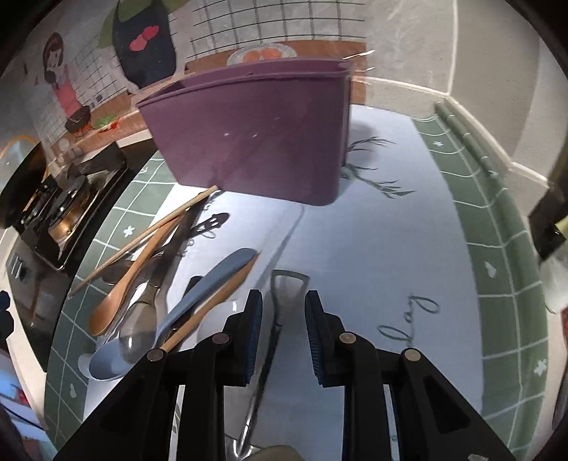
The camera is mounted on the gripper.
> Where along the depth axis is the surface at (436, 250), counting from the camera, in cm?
It's about 13.9 centimetres away.
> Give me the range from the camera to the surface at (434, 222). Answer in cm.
15.4 centimetres or so.
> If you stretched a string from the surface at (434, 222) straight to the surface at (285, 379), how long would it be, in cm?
That's roughly 16.5 centimetres.
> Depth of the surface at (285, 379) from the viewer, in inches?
Its depth is about 4.2 inches.
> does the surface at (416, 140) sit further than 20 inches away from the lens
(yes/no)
No
